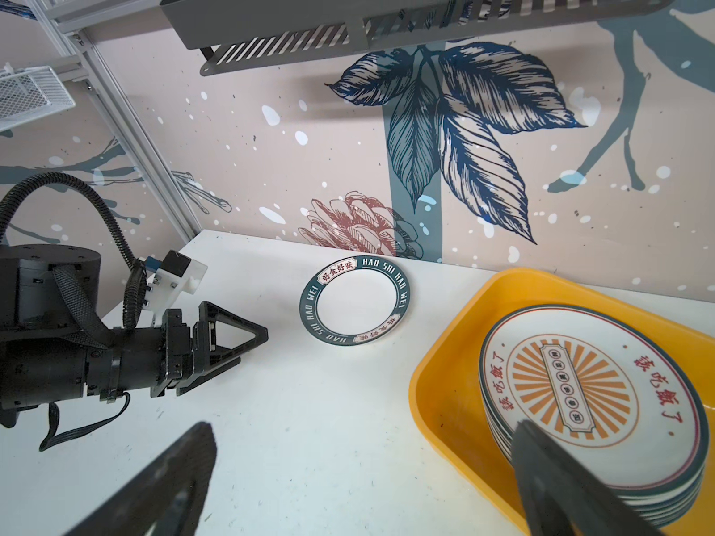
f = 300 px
How far is the yellow bin at column 447, row 407 from me, looking through this camera?
=> 14 in
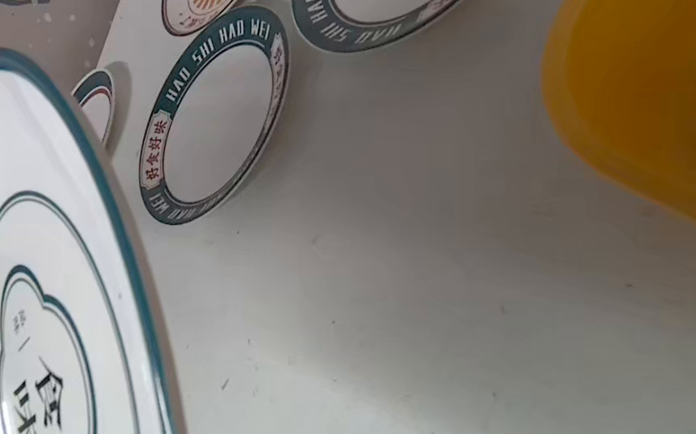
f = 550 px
How far is the plate at column 56, row 378 from me, looking through this camera?
=> 6 in
